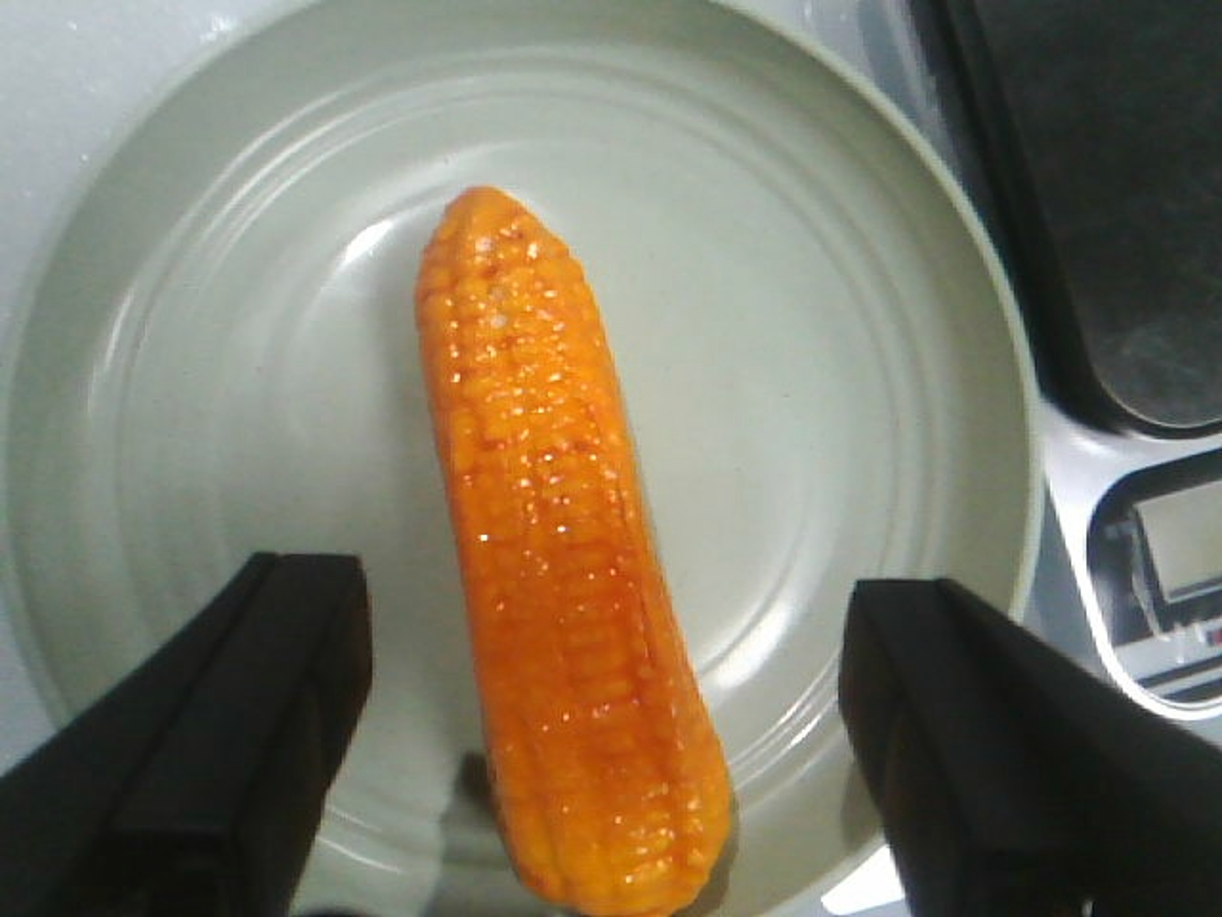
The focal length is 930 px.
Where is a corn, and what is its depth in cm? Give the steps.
Location: (604, 749)
Endpoints: (463, 569), (649, 538)
Size in the image = √((649 - 463)² + (569 - 538)²) = 189 px
Actual size ≈ 3.3 cm
Distance = focal length × actual size / size in the image = 930 × 3.3 / 189 = 16.2 cm
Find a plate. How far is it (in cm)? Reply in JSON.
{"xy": [214, 396], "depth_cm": 19.0}
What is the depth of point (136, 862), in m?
0.068
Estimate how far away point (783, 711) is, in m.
0.194
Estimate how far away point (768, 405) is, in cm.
20.7
